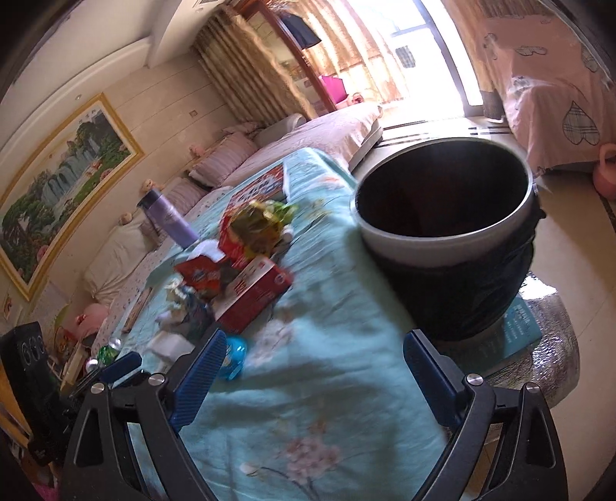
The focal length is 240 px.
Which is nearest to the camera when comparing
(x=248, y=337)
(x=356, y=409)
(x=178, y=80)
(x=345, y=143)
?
(x=356, y=409)

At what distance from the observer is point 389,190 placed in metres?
0.29

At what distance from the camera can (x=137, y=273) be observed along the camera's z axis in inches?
63.71

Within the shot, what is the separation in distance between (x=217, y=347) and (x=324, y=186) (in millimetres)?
326

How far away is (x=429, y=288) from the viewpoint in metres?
0.18

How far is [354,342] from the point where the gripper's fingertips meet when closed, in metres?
0.04

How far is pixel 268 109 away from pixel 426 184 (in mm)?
2667

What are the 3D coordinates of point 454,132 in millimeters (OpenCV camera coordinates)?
(1072, -990, 1349)

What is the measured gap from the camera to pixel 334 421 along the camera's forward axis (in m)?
0.12

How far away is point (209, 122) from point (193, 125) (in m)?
0.22

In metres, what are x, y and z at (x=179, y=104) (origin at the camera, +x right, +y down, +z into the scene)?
(-1.588, -1.906, 2.014)

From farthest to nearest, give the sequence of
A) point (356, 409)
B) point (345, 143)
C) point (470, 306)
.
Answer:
point (345, 143)
point (470, 306)
point (356, 409)

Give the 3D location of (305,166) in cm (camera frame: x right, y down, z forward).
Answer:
(-1.6, -23.1, 52.8)

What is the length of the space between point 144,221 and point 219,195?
0.90m

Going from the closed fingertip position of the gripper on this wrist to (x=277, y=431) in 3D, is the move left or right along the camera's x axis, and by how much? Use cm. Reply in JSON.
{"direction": "left", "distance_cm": 2.6}

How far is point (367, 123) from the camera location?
60.36 inches

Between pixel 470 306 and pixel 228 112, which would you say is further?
pixel 228 112

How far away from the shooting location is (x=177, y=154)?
2.15m

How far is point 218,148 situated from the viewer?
6.930 ft

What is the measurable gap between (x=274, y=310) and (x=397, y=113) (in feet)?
9.48

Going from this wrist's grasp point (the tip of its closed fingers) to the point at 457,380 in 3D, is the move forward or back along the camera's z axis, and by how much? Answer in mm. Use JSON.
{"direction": "back", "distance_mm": 65}

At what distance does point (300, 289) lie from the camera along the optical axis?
0.23 metres

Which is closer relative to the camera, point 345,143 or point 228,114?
point 345,143

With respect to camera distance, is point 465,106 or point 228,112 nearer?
point 465,106

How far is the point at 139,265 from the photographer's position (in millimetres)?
1764

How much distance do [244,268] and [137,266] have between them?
7.148 feet

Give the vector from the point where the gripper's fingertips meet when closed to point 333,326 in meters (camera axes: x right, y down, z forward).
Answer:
(0.015, 0.011, 0.049)
